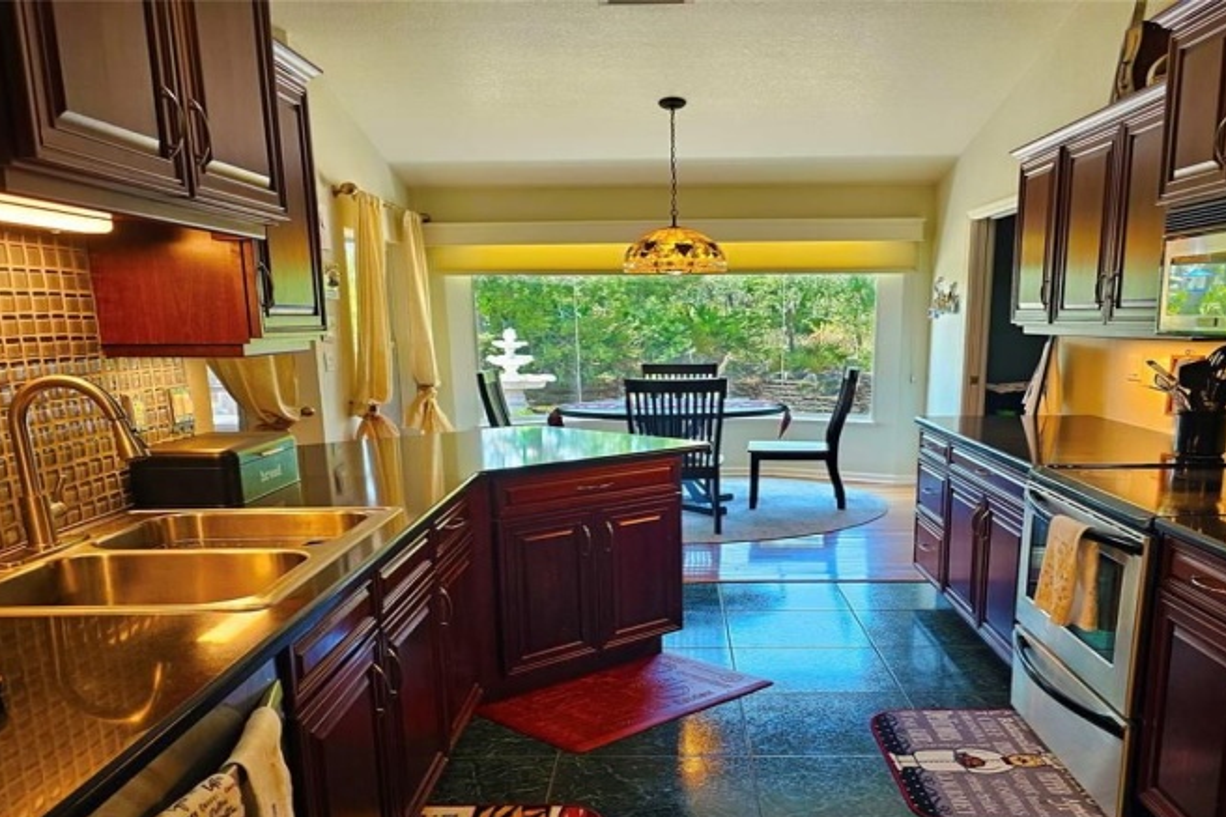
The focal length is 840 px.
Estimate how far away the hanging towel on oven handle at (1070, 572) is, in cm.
233.4
